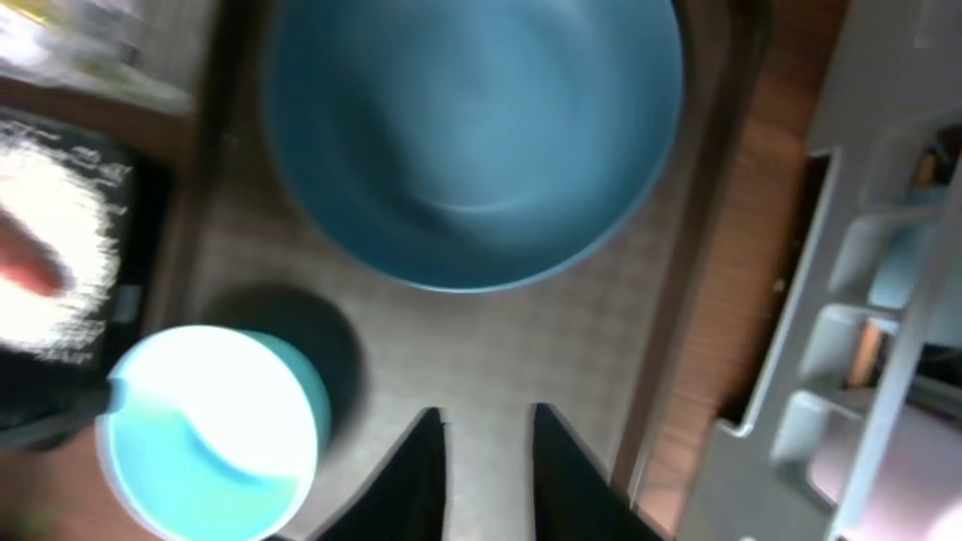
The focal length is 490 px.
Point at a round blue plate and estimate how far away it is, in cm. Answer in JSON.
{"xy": [472, 114], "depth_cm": 27.7}
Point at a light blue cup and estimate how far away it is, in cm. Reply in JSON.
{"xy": [212, 435], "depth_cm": 30.3}
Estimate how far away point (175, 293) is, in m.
0.297
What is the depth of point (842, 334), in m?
0.204
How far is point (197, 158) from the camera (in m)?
0.294
